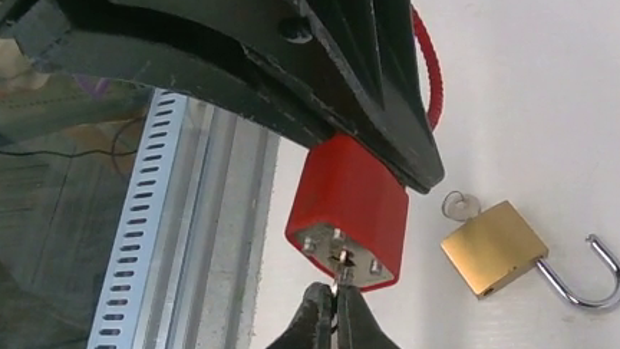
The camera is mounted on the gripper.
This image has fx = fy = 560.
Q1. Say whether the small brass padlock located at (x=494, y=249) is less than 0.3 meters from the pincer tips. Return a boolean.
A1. true

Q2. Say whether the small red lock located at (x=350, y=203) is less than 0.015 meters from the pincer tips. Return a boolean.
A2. false

